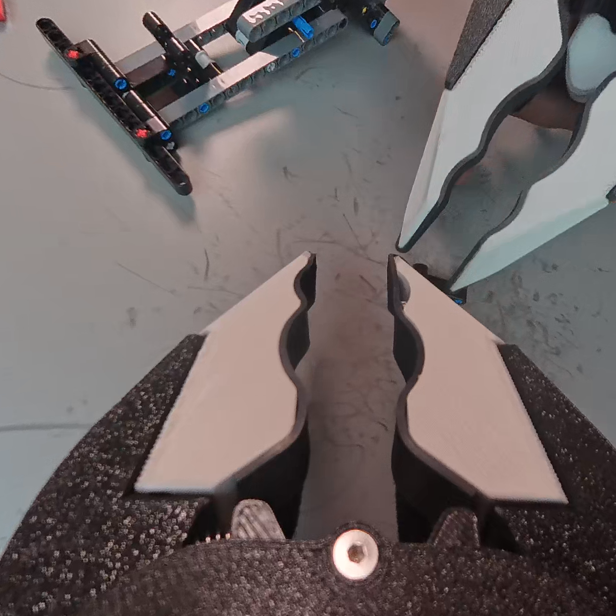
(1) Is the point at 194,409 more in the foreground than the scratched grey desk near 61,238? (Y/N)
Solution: Y
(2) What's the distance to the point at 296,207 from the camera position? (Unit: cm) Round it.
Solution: 19
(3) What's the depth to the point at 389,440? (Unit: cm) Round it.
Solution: 16
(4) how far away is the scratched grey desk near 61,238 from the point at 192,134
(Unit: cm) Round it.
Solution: 7
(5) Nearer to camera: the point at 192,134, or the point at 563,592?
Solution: point at 563,592
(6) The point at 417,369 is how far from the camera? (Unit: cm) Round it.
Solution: 9
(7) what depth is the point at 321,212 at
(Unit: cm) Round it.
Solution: 19
